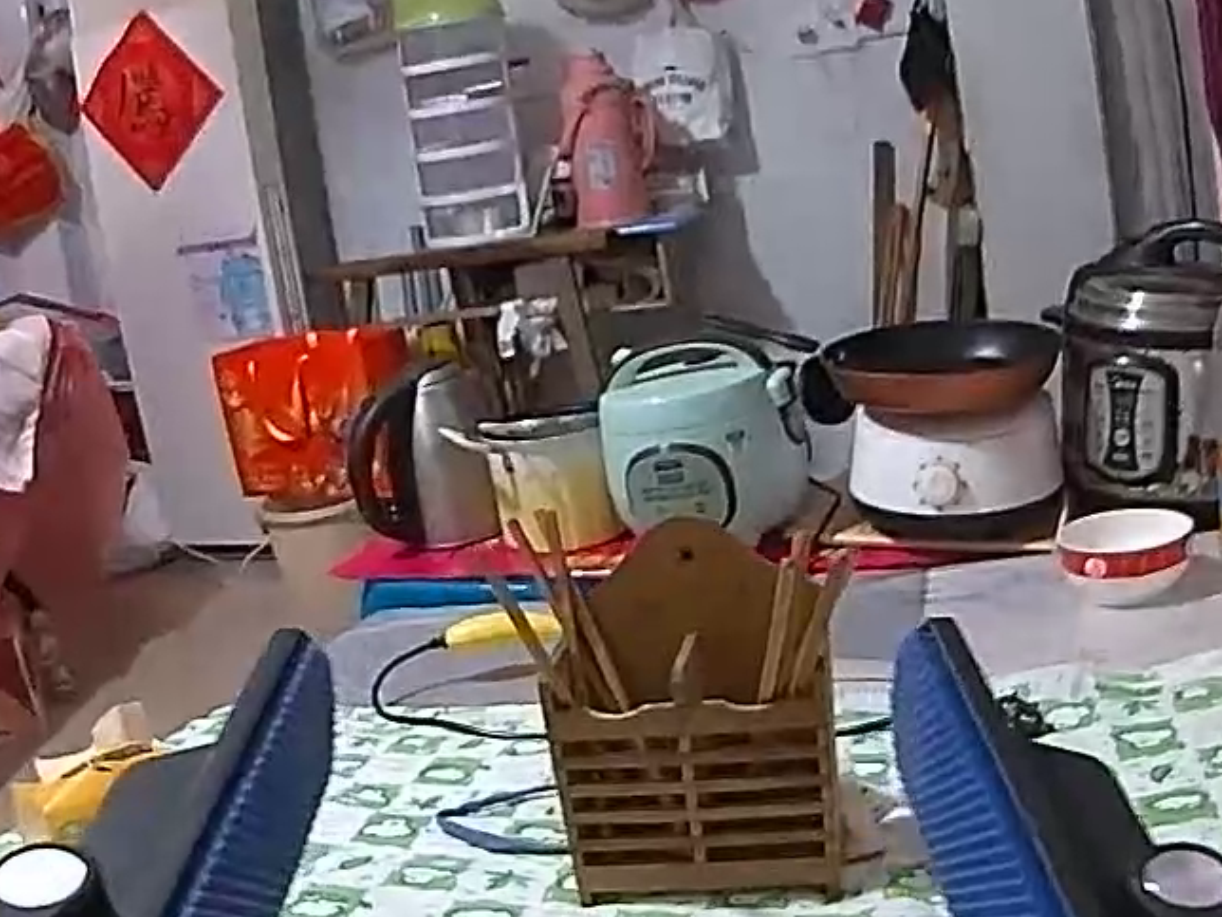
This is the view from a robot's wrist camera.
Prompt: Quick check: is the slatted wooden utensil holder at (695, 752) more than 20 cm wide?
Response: no

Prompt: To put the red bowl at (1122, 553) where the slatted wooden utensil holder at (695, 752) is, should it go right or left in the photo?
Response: left

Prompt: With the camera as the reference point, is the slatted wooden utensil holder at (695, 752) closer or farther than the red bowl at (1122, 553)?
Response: closer

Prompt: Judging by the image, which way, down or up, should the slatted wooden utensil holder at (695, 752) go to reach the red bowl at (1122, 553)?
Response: up

